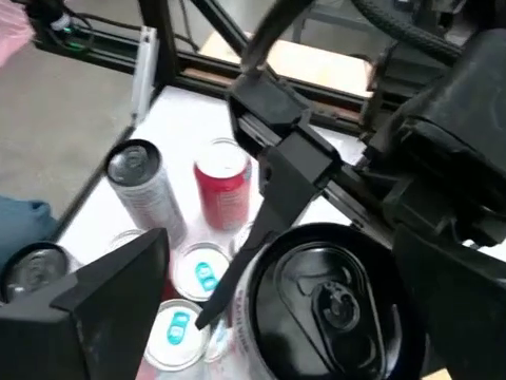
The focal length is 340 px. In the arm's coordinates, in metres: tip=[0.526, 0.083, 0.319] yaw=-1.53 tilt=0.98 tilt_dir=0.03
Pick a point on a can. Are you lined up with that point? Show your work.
Can: at (224, 162)
Where the gripper would land, going straight down: (280, 247)
Offset right in the picture ~ -0.032 m
Offset up in the picture ~ 0.182 m
Picture right, in the arm's axes = (cos(yaw), sin(yaw)) = (cos(-1.53), sin(-1.53)) = (0.041, -0.999)
Picture up, in the arm's axes = (-sin(yaw), cos(yaw)) = (0.999, 0.041)
Move = offset right * picture right + offset up * picture up = -0.032 * (0.041, -0.999) + 0.182 * (0.999, 0.041) = (0.181, 0.039) m
New position = tip + move = (0.526, 0.083) + (0.181, 0.039) = (0.707, 0.122) m
Length of the move = sqrt(0.181**2 + 0.039**2) = 0.185 m
Lined up (within 0.02 m)? 0.185 >= 0.02, so no
